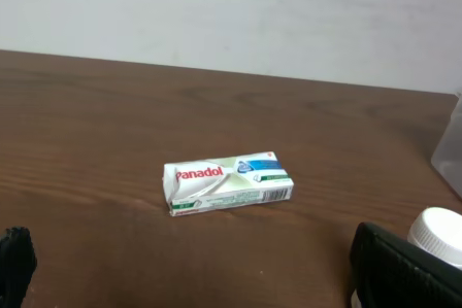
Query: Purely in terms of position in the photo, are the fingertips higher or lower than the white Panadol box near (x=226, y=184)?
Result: lower
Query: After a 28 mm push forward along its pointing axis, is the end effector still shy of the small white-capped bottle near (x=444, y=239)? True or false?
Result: true
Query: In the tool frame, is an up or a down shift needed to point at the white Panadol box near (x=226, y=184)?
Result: down
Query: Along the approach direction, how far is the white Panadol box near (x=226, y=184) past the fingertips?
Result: 7.4 in
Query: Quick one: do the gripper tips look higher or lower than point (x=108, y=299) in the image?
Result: higher
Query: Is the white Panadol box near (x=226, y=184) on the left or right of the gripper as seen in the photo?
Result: right
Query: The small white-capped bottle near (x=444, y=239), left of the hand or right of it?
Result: right
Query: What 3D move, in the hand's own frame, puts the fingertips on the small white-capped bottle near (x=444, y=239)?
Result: 5.4 in right, 2.3 in down, 2.3 in forward
